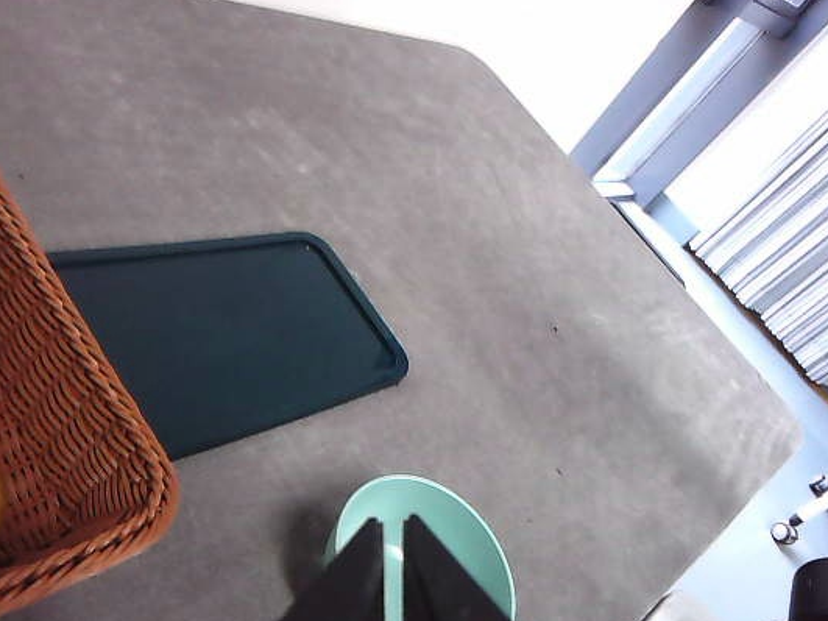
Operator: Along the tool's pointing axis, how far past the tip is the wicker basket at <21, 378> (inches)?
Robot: 9.7 in.
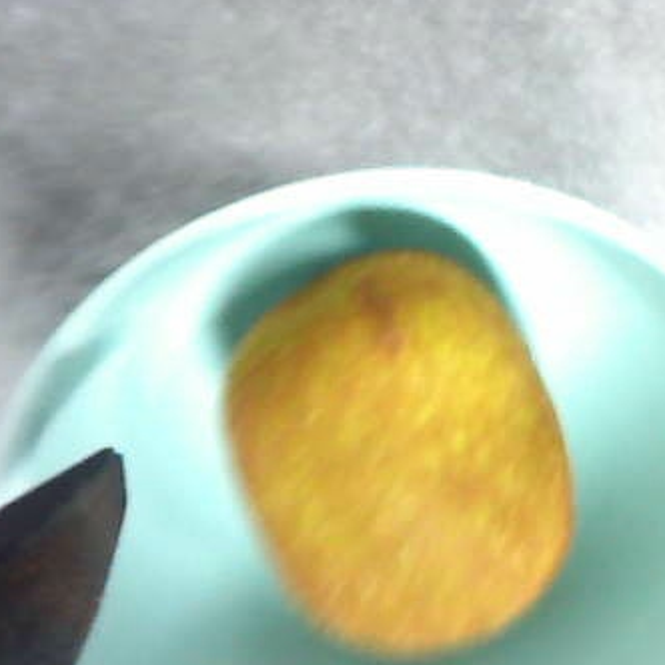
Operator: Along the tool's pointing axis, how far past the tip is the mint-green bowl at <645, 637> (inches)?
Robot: 0.8 in.
